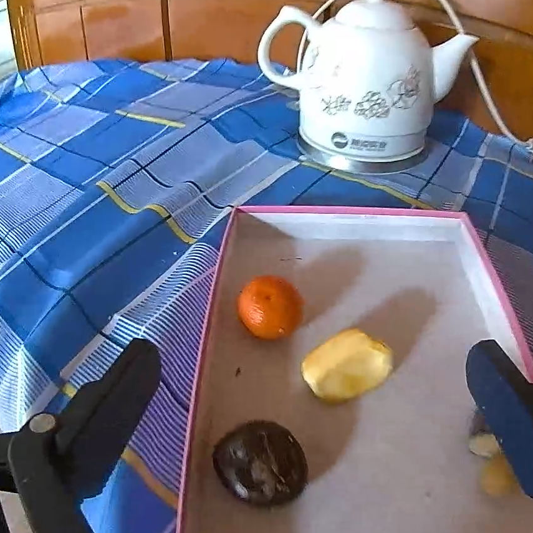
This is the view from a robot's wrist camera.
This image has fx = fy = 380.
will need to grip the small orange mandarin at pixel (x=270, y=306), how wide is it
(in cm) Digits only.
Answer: 4.0
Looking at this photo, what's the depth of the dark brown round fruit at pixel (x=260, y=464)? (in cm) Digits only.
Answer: 15.1
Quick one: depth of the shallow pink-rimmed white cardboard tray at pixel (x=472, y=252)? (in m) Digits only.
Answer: 0.277
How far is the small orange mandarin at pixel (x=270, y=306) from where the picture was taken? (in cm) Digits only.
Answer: 21.8
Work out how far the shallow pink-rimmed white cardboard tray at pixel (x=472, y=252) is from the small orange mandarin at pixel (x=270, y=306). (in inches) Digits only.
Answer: 6.3
